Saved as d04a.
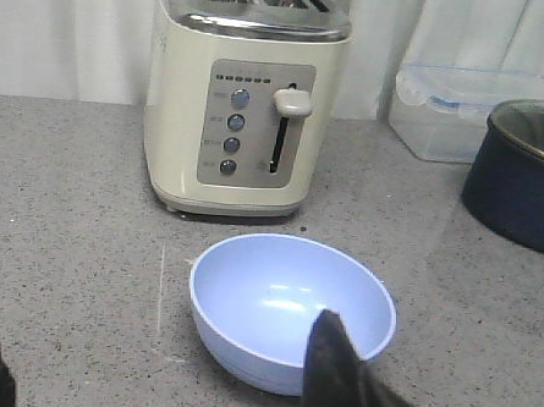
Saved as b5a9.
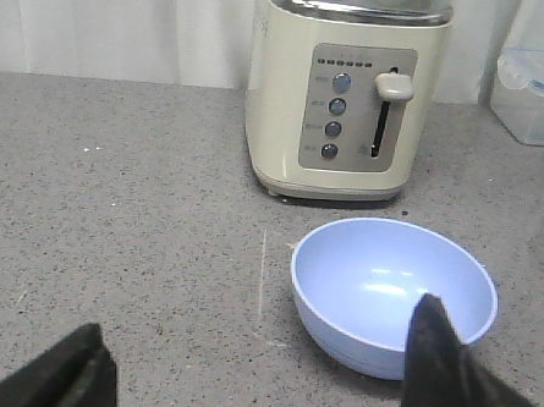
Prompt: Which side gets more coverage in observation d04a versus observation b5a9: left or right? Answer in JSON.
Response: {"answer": "right"}

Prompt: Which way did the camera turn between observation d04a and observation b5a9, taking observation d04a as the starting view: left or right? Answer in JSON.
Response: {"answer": "left"}

